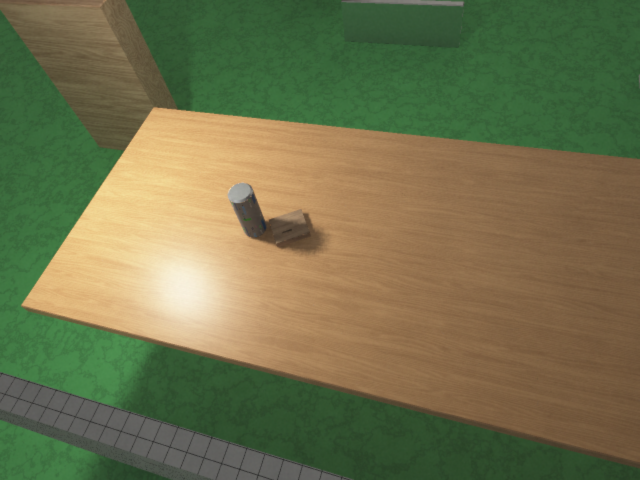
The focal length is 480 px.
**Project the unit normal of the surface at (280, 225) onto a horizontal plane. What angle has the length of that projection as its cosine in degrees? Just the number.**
90

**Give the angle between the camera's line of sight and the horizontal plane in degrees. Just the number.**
55

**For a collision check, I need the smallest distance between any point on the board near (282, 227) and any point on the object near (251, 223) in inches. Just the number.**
0.3

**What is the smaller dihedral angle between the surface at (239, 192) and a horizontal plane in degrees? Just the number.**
0

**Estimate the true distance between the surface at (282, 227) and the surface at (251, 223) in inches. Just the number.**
2.9

